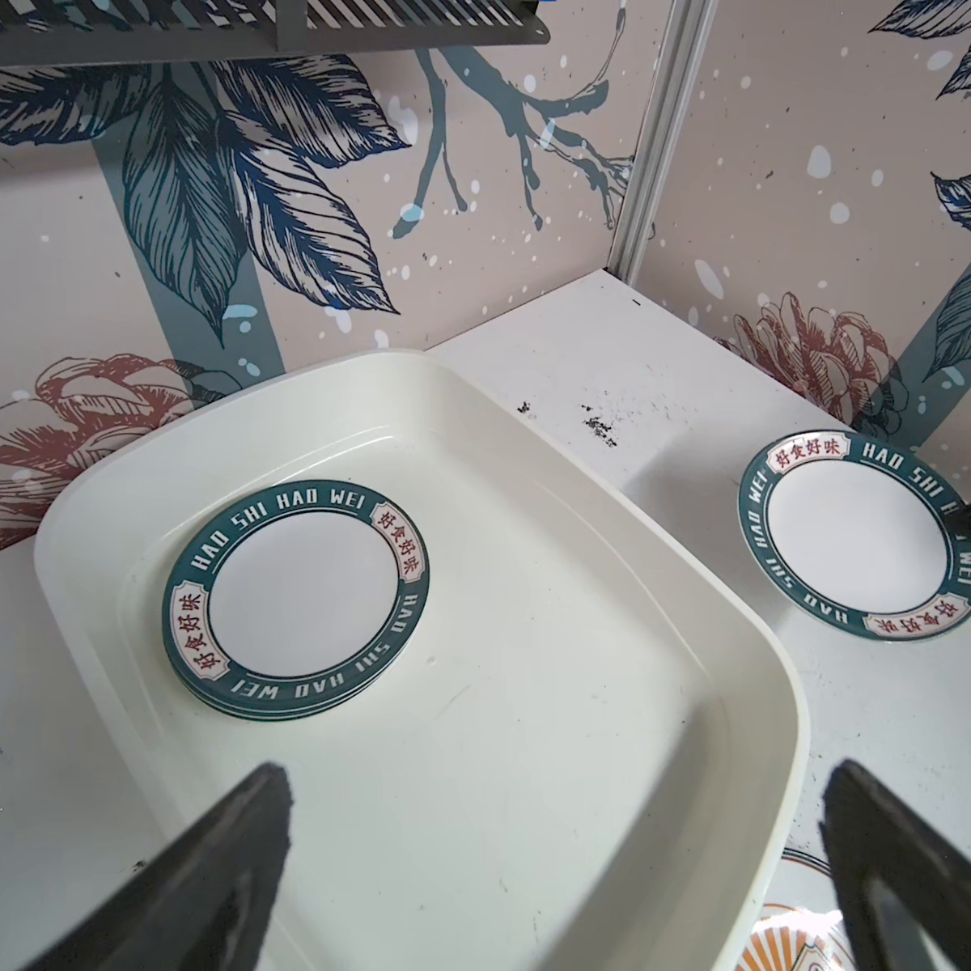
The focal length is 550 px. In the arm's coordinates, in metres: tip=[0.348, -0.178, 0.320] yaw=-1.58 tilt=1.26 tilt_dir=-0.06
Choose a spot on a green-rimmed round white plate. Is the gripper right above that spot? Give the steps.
Green-rimmed round white plate: at (296, 588)
Where the gripper would land: (465, 968)
Gap right in the image: about -0.152 m
Gap up in the image: about 0.204 m
Image right, in the arm's axes = (cos(yaw), sin(yaw)) = (cos(-1.58), sin(-1.58)) = (-0.009, -1.000)
Image up, in the arm's axes = (-sin(yaw), cos(yaw)) = (1.000, -0.009)
Move = gap right * image right + gap up * image up = -0.152 * (-0.009, -1.000) + 0.204 * (1.000, -0.009) = (0.205, 0.150) m
Goal = tip + move = (0.348, -0.178) + (0.205, 0.150) = (0.553, -0.028) m
Distance to move = sqrt(0.205^2 + 0.150^2) = 0.254 m
Lined up (within 0.02 m)? 0.254 >= 0.02, so no
